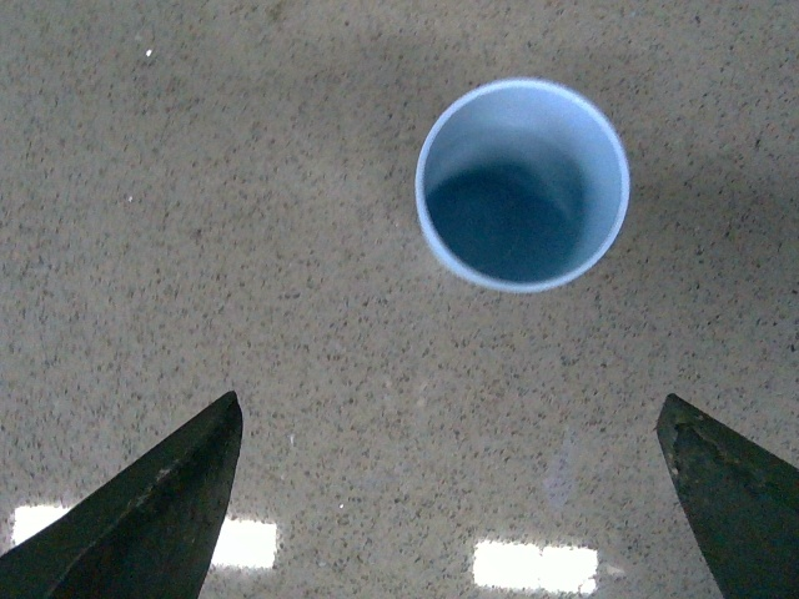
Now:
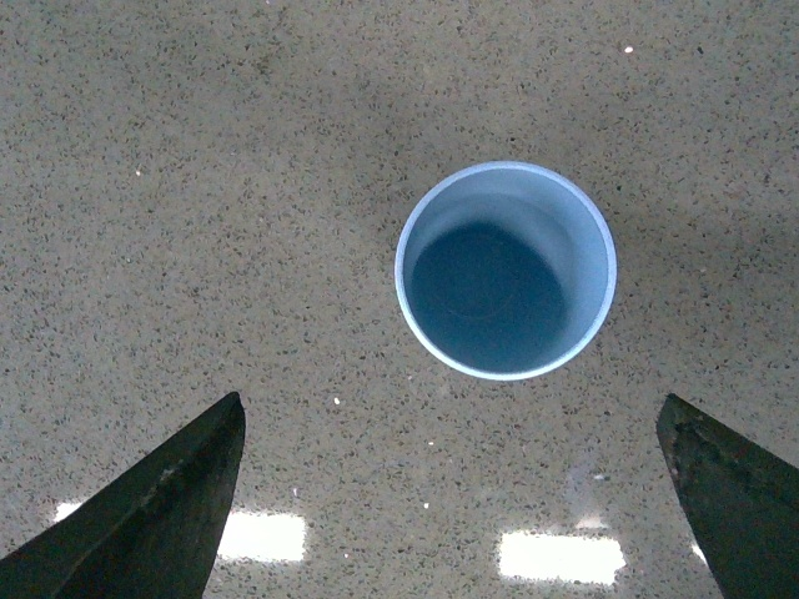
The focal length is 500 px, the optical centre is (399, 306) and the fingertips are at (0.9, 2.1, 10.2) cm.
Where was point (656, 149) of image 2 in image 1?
[654, 110]
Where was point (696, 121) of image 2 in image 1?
[692, 86]
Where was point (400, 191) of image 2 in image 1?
[407, 141]
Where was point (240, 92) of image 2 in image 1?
[252, 37]
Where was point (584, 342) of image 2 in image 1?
[586, 266]
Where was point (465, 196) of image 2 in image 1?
[476, 127]
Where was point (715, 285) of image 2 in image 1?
[709, 243]
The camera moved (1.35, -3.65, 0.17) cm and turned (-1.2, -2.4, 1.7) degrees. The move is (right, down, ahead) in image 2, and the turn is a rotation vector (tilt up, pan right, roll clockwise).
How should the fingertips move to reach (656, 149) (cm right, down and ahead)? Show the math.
Match in image 1: (654, 110)
Lens distortion: small
Corrected for the turn = (654, 110) rotated by (1.2, 2.4, -1.7) degrees = (677, 85)
Parallax in y = 85 - 149 = -64 px
Pixels from centre = 85 - 306 = -221 px
Depth = (focal length * move down - pixels from centre * move ahead) / parallax = (500 * (-3.65) - (-221) * 0.17) / (-64) = (-1825 - (-37.57)) / (-64) = -1787.43 / (-64) = 27.9 cm
Right of the camera ≈ 14.5 cm
Down from the camera ≈ -8.9 cm
From the fingertips = (right, down, depth) - fingertips = (14.5, -8.9, 27.9) - (0.9, 2.1, 10.2) = (13.6, -11.0, 17.7) cm
Is that point where the fingertips would close? no
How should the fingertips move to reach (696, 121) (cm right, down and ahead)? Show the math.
Match in image 1: (692, 86)
Lens distortion: small
Corrected for the turn = (692, 86) rotated by (1.2, 2.4, -1.7) degrees = (717, 58)
Parallax in y = 58 - 121 = -63 px
Pixels from centre = 58 - 306 = -248 px
Depth = (focal length * move down - pixels from centre * move ahead) / parallax = (500 * (-3.65) - (-248) * 0.17) / (-63) = (-1825 - (-42.16)) / (-63) = -1782.84 / (-63) = 28.3 cm
Right of the camera ≈ 17.0 cm
Down from the camera ≈ -10.6 cm
From the fingertips = (right, down, depth) - fingertips = (17.0, -10.6, 28.3) - (0.9, 2.1, 10.2) = (16.1, -12.7, 18.1) cm
Is that point where the fingertips would close? no
